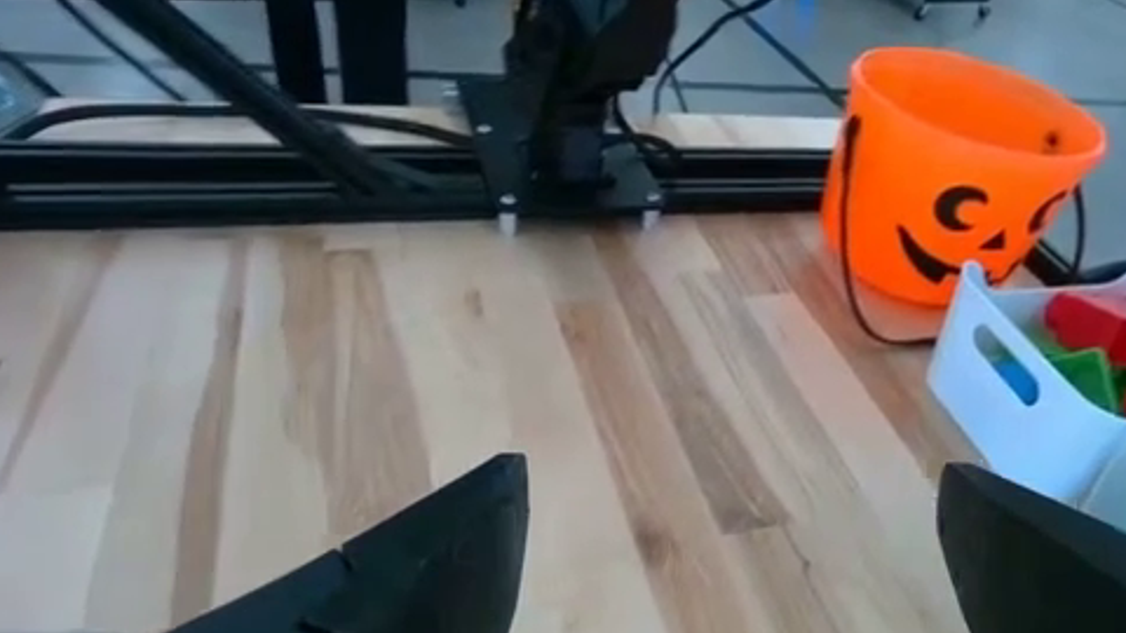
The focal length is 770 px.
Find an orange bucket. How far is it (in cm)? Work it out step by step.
Pixel: (970, 146)
Opposite edges: (838, 147), (1053, 215)
Apparent size = sqrt((1053 - 838)^2 + (215 - 147)^2) = 225 px
True size ≈ 14.5 cm
Depth = focal length * true size / apparent size = 770 * 14.5 / 225 = 49.6 cm
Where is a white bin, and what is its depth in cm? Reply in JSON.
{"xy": [1047, 441], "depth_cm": 39.8}
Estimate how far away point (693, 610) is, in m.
0.339
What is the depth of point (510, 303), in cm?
47.9
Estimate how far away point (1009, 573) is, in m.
0.088
